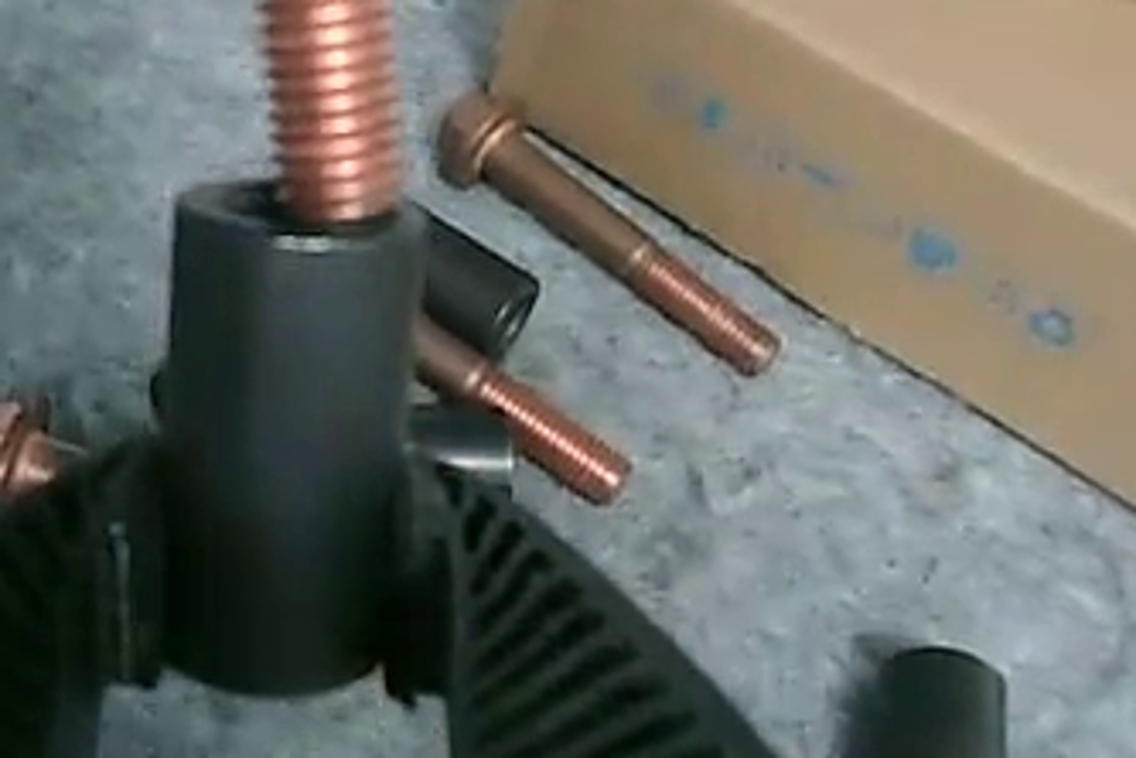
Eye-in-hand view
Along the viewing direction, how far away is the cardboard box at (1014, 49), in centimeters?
Close to 34.5 cm.
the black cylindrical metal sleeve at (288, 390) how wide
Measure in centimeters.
1.9 cm wide.
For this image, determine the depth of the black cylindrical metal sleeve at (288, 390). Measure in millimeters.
It's 113 mm away.
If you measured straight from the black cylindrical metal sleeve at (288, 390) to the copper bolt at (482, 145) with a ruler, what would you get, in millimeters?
Estimated: 180 mm.
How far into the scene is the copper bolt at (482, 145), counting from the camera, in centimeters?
Maybe 28.9 cm.
